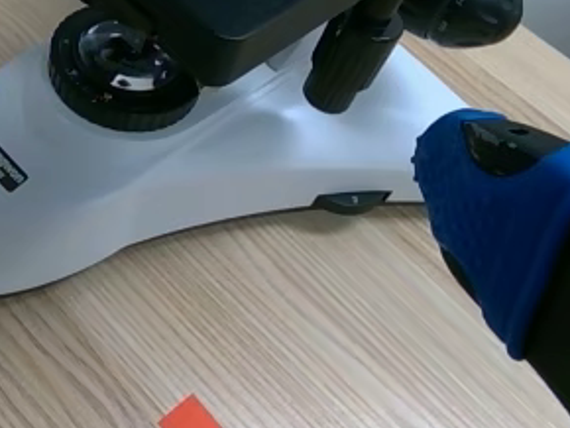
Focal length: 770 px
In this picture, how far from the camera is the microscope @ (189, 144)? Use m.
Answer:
0.316 m
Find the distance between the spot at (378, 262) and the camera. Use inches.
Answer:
15.9 in
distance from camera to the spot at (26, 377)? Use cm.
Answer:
30.6 cm
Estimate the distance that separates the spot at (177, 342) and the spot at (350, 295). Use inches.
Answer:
3.6 in
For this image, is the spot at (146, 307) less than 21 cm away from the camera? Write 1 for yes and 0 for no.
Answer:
0
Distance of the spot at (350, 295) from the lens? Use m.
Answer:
0.387 m
